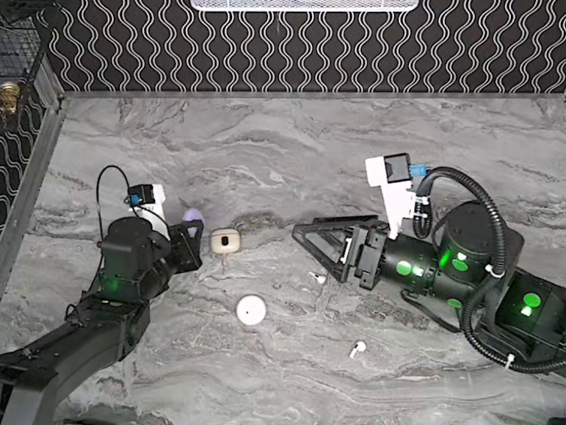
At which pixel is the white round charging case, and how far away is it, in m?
(250, 309), 0.901 m
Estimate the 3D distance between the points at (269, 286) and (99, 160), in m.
0.45
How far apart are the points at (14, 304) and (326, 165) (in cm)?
61.6
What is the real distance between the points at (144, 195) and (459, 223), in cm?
46.2
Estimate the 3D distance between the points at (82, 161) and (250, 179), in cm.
35.3
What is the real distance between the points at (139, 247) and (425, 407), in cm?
49.2
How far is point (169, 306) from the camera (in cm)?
92.5
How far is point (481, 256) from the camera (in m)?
0.49
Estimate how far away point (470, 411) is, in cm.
82.0
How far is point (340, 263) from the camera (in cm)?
57.0
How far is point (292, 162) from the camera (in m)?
1.12
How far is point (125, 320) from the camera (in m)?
0.65
